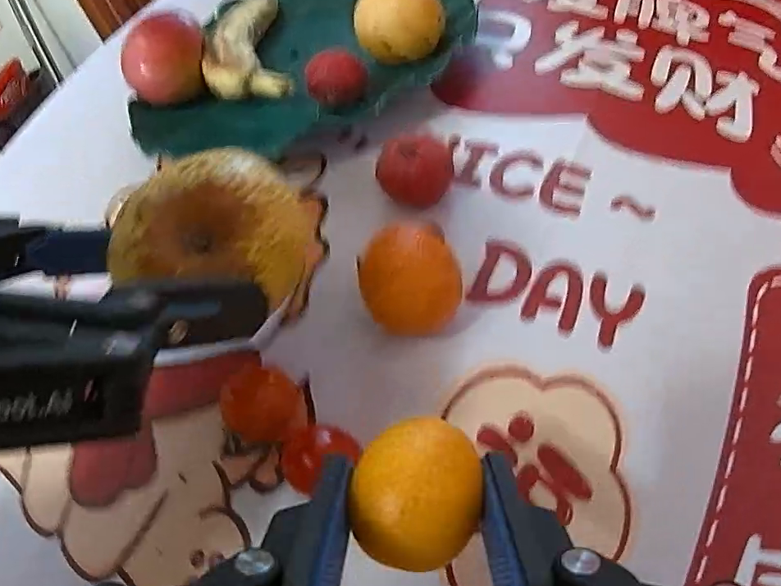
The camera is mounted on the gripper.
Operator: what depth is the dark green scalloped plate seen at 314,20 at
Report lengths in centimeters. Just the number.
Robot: 31.7
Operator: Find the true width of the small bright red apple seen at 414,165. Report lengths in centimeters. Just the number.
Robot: 3.4
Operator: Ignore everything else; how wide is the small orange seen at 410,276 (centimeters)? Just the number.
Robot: 3.7
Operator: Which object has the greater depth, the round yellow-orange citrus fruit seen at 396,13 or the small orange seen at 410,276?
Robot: round yellow-orange citrus fruit
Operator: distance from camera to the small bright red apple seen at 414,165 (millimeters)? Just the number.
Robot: 204
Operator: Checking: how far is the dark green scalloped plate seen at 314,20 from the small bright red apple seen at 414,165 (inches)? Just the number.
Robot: 8.4
